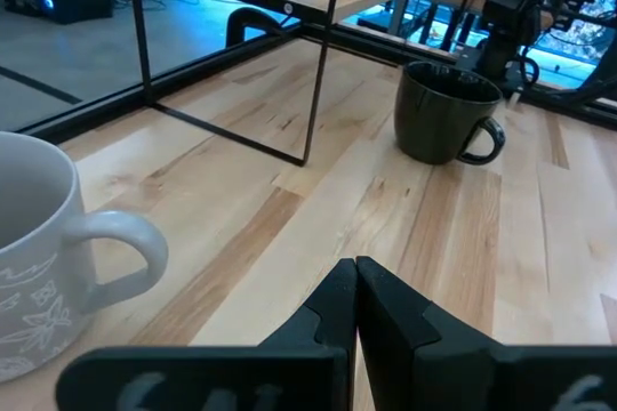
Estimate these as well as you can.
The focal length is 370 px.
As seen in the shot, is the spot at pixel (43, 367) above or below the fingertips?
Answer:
In the shot, the spot at pixel (43, 367) is below the fingertips.
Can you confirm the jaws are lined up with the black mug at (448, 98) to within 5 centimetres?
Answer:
No
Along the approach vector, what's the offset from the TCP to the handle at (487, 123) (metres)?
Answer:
The handle at (487, 123): 0.301 metres.
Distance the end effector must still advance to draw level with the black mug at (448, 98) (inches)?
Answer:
The black mug at (448, 98): 11.1 inches.
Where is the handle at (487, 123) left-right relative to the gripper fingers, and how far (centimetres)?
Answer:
Looks like 16.6 centimetres right.
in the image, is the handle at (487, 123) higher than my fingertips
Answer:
Yes.
